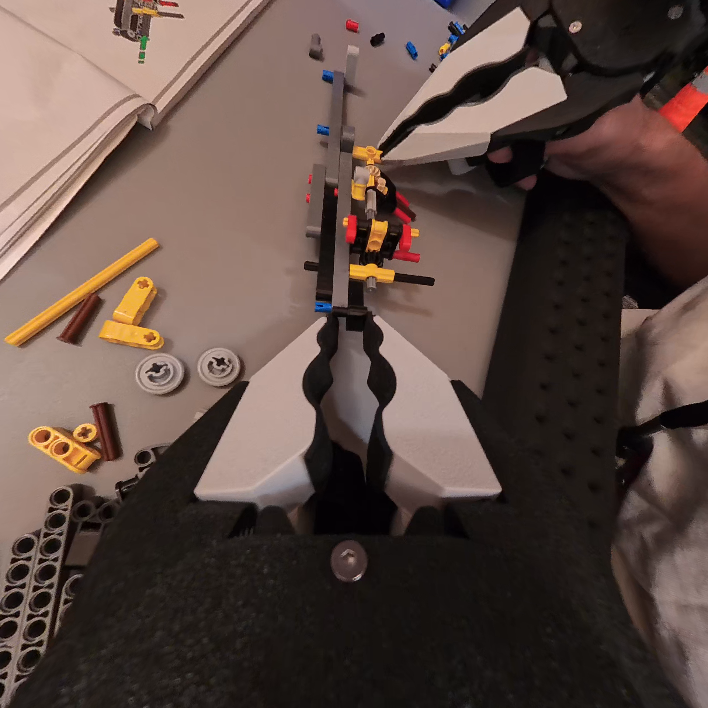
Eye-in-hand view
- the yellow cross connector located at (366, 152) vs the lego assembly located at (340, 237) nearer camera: the lego assembly
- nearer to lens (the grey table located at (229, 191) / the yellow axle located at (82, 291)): the yellow axle
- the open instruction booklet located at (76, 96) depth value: 14.6 centimetres
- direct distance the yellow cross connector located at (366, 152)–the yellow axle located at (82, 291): 17.5 centimetres
